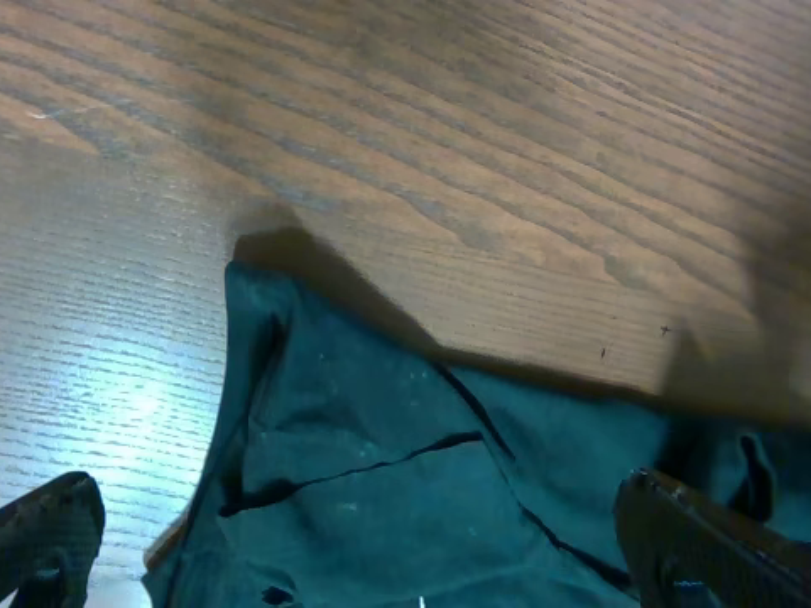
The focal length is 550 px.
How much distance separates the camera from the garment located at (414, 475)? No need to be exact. approximately 10 inches
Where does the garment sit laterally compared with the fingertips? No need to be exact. right: 1 inch
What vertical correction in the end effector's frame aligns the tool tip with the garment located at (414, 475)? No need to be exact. down: 4 inches
